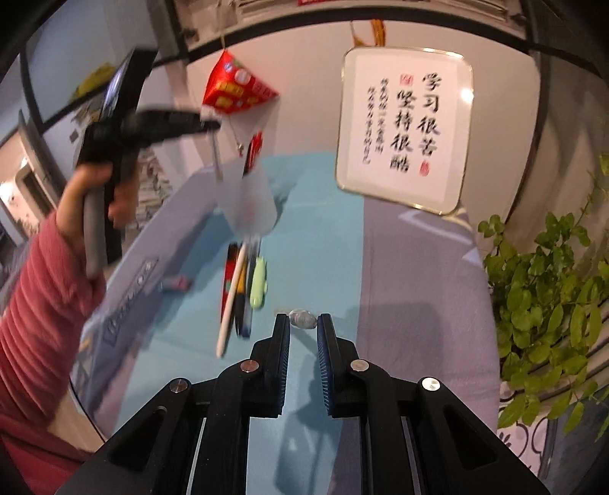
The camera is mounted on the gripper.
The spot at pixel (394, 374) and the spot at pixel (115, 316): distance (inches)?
15.2 in

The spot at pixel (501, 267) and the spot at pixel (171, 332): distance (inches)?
25.4 in

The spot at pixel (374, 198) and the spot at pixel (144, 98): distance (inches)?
32.4 in

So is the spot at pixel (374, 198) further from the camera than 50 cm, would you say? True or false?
false

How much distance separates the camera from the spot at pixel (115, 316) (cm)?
27.1 cm

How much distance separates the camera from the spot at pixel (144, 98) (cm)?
52.1 cm

